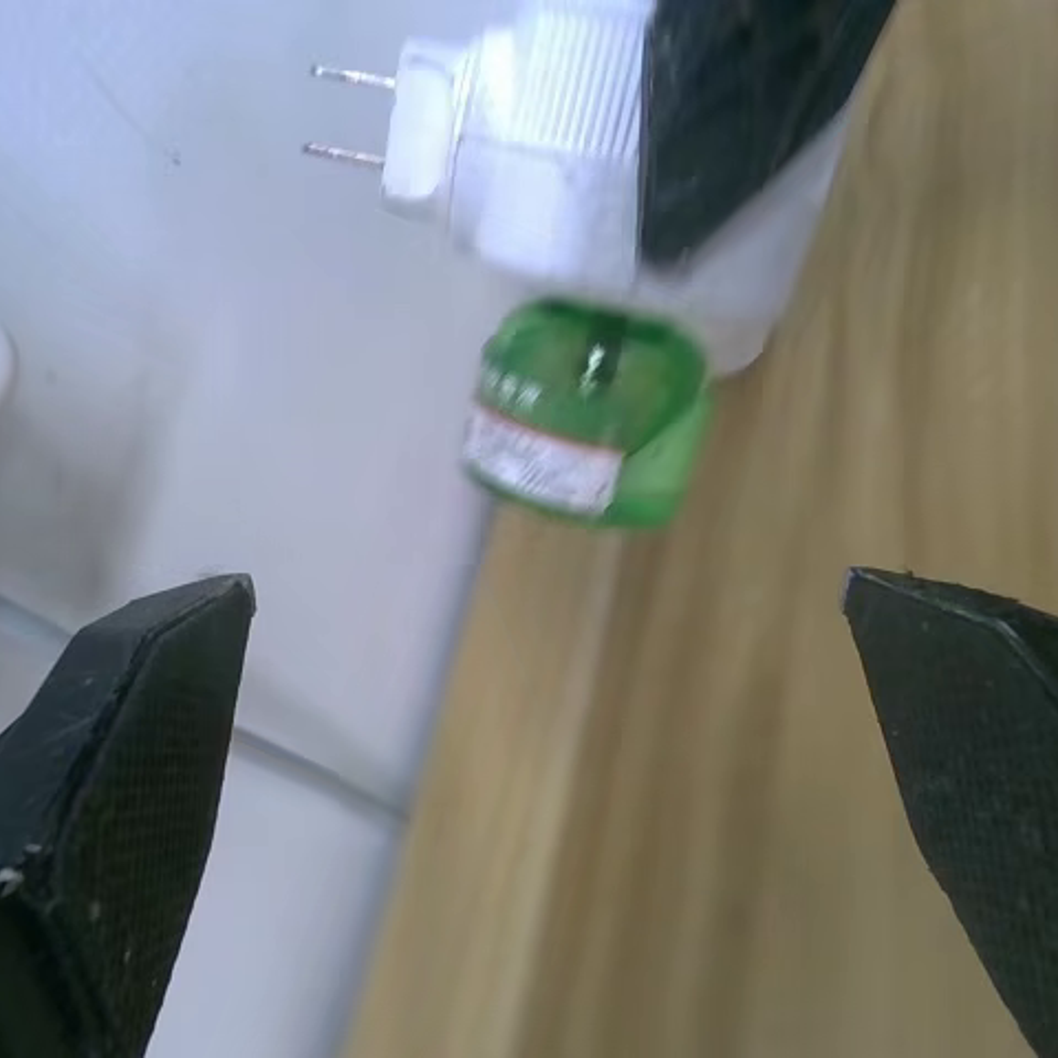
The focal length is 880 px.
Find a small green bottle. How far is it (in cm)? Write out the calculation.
Location: (591, 413)
Opposite edges: (566, 517), (613, 313)
Size in pixels = sqrt((613 - 566)^2 + (517 - 313)^2) = 209 px
Physical size: about 3.1 cm
Depth = focal length * physical size / size in pixels = 880 * 3.1 / 209 = 13.1 cm
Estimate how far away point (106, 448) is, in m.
0.20
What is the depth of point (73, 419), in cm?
19.5
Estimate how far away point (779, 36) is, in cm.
10.2
